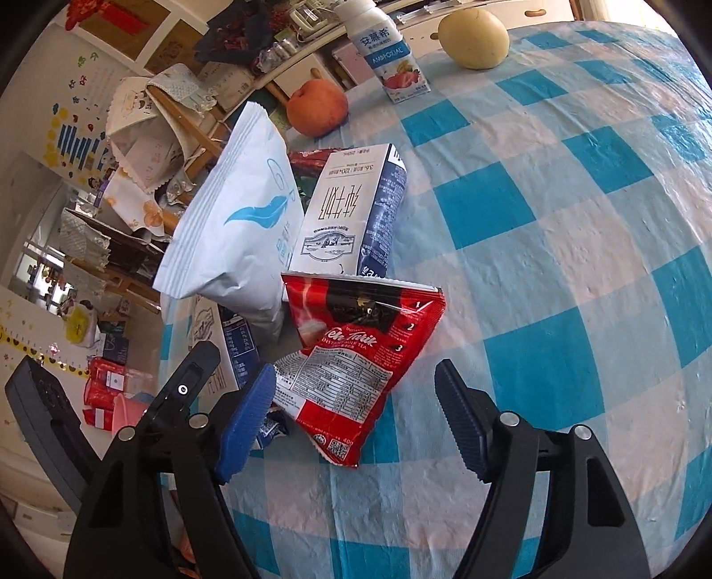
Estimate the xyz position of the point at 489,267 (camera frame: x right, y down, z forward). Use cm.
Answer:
(7.5, -1.6, 14.3)

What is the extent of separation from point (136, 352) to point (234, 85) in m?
2.509

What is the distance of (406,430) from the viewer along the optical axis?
0.135m

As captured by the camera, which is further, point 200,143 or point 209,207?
point 200,143

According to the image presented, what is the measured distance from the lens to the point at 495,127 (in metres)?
0.172

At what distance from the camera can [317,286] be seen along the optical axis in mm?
131

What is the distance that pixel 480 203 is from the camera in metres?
0.159

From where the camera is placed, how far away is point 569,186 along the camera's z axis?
12.6 centimetres

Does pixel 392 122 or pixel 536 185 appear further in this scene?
pixel 392 122

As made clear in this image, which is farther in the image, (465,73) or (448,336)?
(465,73)

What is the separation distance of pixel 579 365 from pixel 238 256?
0.539ft

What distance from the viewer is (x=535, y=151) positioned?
14.7 centimetres

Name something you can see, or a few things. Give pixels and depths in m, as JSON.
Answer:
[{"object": "white bag", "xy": [236, 227], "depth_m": 0.100}, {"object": "red wrapper", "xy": [361, 352], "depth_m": 0.138}]

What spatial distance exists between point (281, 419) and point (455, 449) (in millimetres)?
111

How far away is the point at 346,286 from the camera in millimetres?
129

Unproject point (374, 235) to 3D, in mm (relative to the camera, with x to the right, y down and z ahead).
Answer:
(10, -35, 160)

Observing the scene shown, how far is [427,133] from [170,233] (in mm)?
1499

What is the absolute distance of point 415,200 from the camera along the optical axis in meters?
0.189
